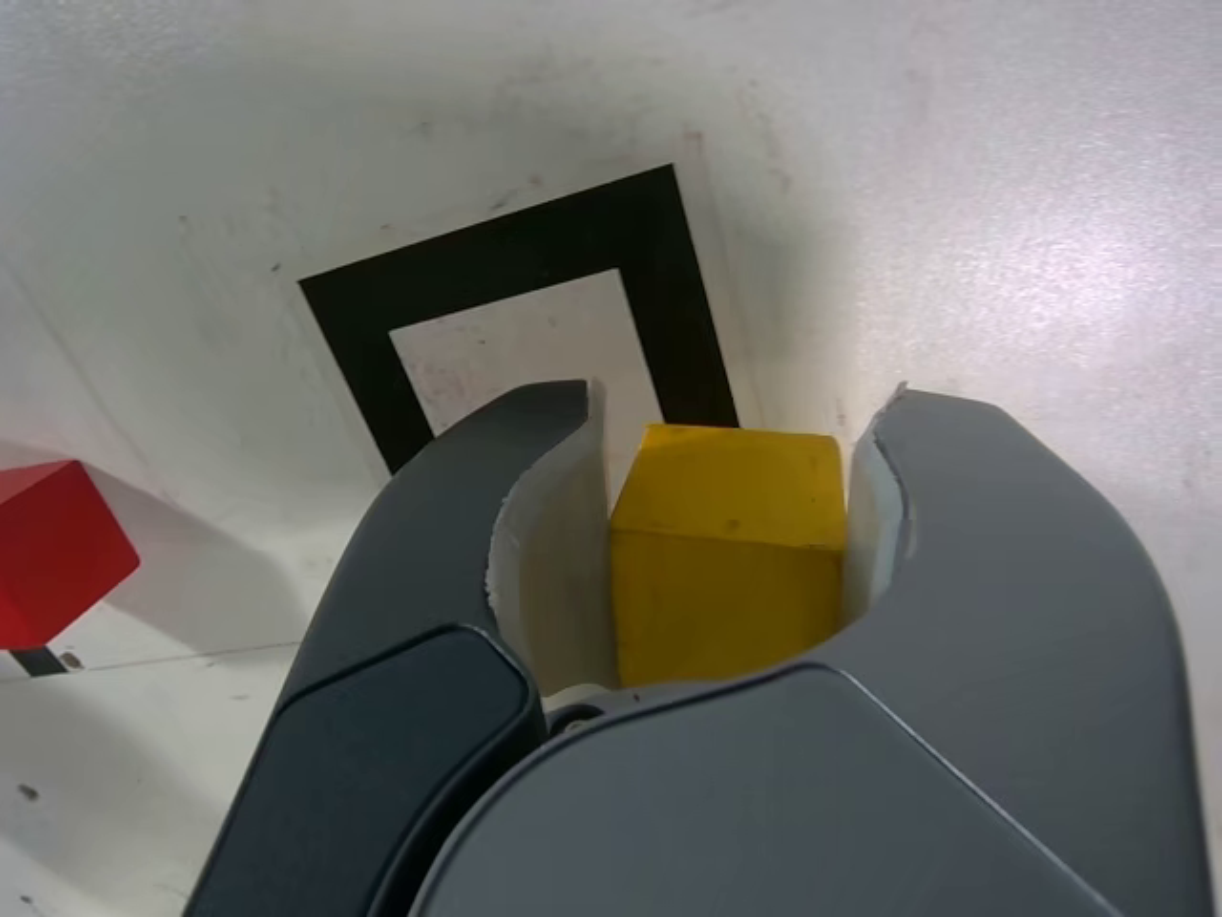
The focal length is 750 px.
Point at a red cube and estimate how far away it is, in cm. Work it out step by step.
Position in the image: (65, 553)
Endpoints: (69, 461), (69, 623)
Size in the image = 623 - 461 = 162 px
Physical size ~ 4.9 cm
Depth = focal length * physical size / size in the image = 750 * 4.9 / 162 = 22.7 cm
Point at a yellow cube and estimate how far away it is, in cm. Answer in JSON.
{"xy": [684, 619], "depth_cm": 11.5}
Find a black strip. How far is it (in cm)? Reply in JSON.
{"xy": [625, 228], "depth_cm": 16.7}
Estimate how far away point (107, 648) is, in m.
0.270
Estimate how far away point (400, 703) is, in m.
0.068
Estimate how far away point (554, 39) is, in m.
0.151
